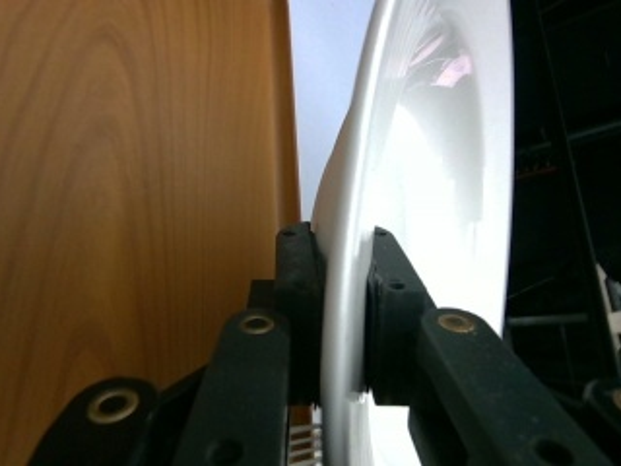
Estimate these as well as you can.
| the point at (237, 257) z-depth | 23.1 centimetres |
| the point at (183, 140) distance from viewpoint | 21.7 centimetres |
| the point at (585, 154) farther than the point at (233, 280) by | 118.7 centimetres |
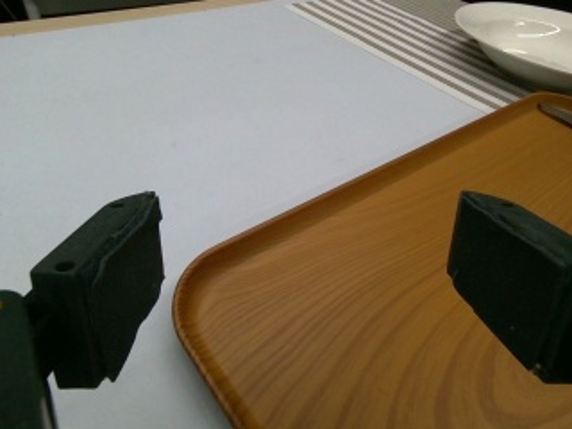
| the point at (115, 77) z-depth | 31.7 centimetres |
| the point at (72, 263) distance from viewpoint | 6.9 centimetres |
| the point at (392, 65) farther than the point at (152, 210) by | 29.2 centimetres |
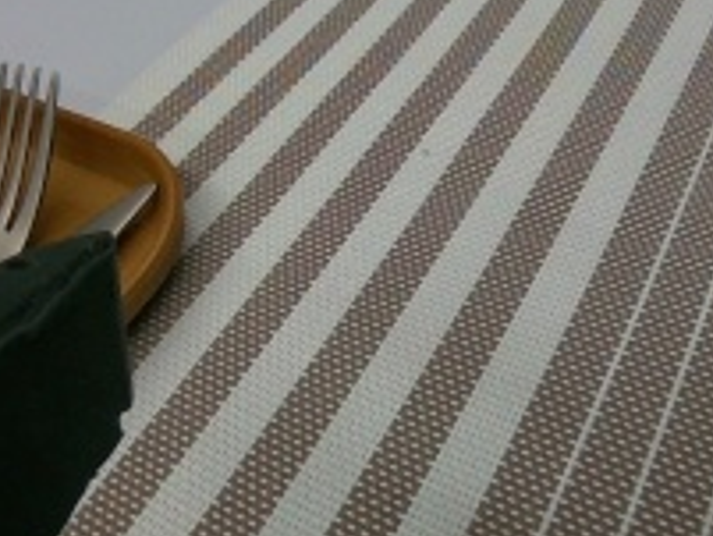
| the point at (345, 473) z-depth | 15.0 centimetres |
| the point at (122, 23) distance from viewpoint | 26.0 centimetres |
| the point at (675, 23) farther than the point at (232, 434) by | 5.6 centimetres |
